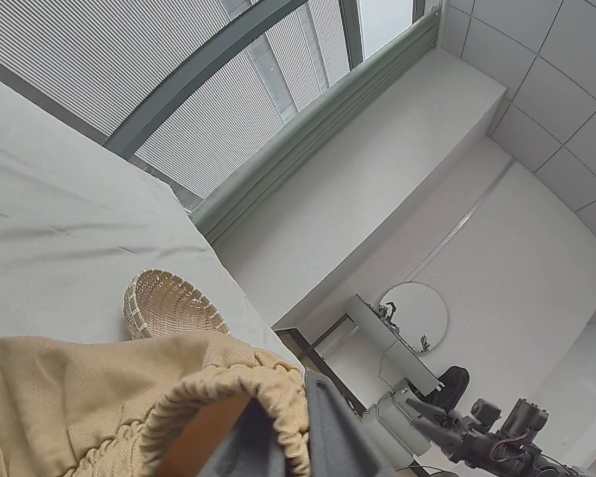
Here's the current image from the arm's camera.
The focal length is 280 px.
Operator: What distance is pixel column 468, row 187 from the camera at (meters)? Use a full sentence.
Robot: From where the picture was taken, pixel column 468, row 187 is about 2.51 metres away.
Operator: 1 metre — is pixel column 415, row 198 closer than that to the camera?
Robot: no
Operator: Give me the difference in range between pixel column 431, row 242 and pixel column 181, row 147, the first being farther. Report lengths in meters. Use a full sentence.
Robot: Pixel column 431, row 242 sits deeper in the scene than pixel column 181, row 147, by 1.06 metres.
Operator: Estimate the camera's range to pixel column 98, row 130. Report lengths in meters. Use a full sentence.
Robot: The distance from the camera to pixel column 98, row 130 is 1.13 metres.
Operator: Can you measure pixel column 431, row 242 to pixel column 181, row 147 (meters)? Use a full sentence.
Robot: As the crow flies, pixel column 431, row 242 to pixel column 181, row 147 is 2.25 metres.
